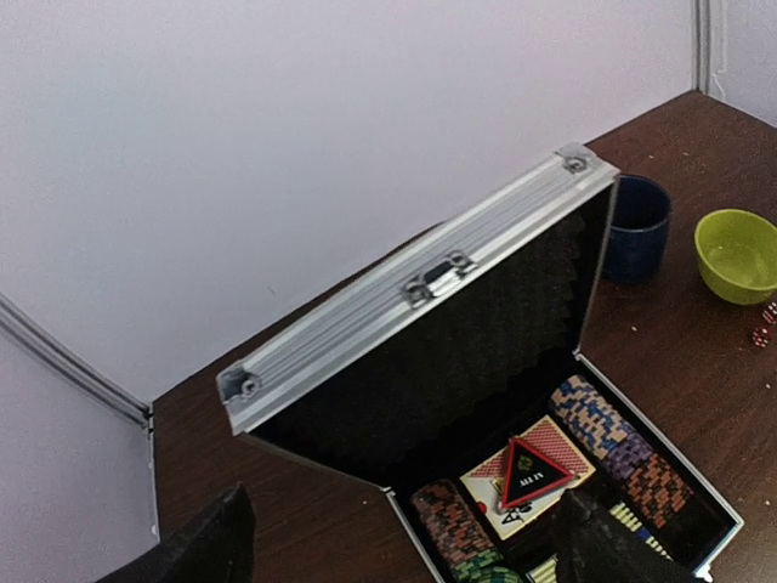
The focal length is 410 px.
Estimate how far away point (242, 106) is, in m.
0.376
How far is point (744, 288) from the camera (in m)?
0.285
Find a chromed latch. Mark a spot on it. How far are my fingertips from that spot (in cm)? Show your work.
Where the fingertips would meet: at (403, 515), depth ≈ 9.3 cm
Chromed latch: at (446, 276), depth ≈ 15.3 cm
Forward = object depth - fingertip depth = 15.3 - 9.3 = 6.0 cm
Right of the fingertips ≈ 1.6 cm
Down from the fingertips ≈ -6.3 cm
Straight-line distance = √(forward² + right² + down²) = √(6.0² + 1.6² + (-6.3)²) = 8.8 cm
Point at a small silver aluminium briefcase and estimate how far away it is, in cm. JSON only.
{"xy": [408, 377], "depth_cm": 22.0}
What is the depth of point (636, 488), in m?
0.243
